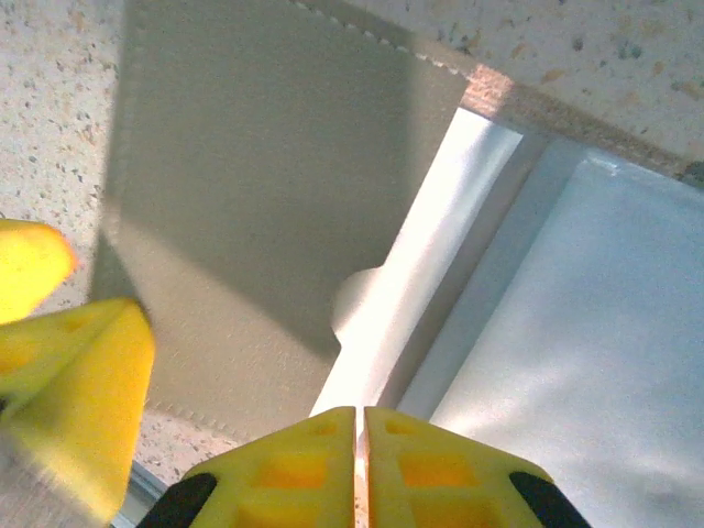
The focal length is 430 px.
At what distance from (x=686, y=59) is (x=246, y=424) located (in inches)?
5.61

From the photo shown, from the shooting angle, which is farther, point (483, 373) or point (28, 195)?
point (28, 195)

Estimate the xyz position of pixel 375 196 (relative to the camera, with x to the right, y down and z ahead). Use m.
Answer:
(0.005, -0.018, 0.105)

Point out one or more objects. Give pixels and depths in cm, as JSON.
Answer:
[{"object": "notch", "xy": [354, 297], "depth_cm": 11.4}, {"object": "pale pockets", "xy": [572, 319], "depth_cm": 9.0}]

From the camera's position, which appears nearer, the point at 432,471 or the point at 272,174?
the point at 432,471

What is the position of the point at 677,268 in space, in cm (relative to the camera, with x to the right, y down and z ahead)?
(6.0, 0.0, 7.9)

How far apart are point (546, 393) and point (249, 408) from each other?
8.9 centimetres

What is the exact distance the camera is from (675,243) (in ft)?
0.256

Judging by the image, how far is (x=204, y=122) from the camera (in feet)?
0.397

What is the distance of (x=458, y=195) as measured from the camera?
9.5cm

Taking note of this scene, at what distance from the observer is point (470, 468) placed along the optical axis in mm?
65

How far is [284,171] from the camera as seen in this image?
0.112m

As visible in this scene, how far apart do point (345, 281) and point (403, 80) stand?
51 millimetres

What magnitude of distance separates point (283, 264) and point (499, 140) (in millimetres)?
64

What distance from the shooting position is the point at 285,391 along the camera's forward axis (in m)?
0.131

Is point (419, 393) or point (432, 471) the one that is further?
point (419, 393)

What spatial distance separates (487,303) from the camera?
9.8 centimetres

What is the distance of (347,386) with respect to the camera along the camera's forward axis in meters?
0.121
